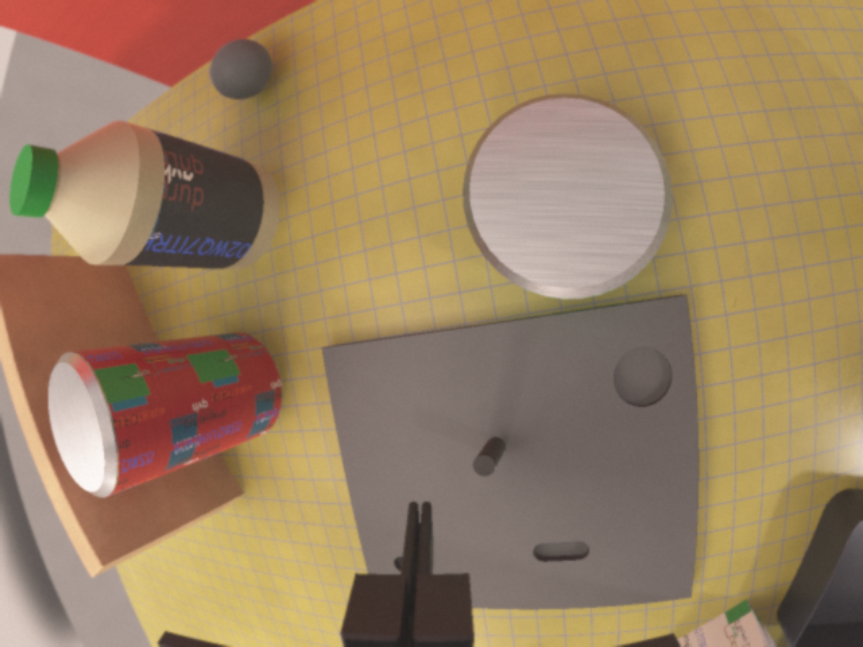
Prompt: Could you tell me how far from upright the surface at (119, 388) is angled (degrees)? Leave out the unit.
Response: 0

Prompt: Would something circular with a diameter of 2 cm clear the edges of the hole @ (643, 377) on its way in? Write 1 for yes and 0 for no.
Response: 1

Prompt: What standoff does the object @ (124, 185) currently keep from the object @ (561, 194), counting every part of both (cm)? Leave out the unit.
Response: 12

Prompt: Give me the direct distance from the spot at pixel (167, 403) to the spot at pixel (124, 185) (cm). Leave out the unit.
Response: 9

